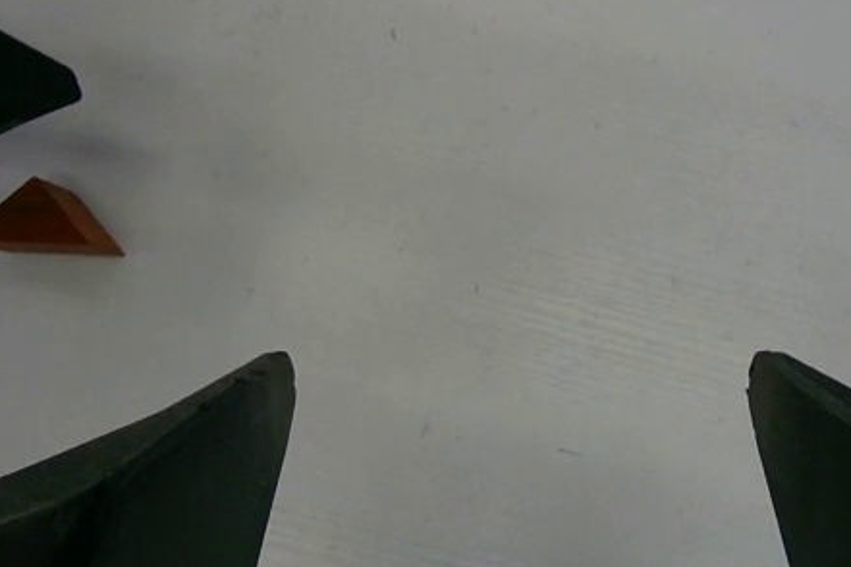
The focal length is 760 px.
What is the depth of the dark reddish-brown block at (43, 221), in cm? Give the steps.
Actual span: about 3.0 cm
Opposite edges: (42, 251), (45, 182)
Span in the image = sqrt((45 - 42)^2 + (251 - 182)^2) = 69 px
Depth = focal length * actual span / span in the image = 760 * 3.0 / 69 = 33.0 cm
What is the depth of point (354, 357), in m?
0.333
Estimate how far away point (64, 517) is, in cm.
7.7
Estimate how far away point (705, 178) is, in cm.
34.1
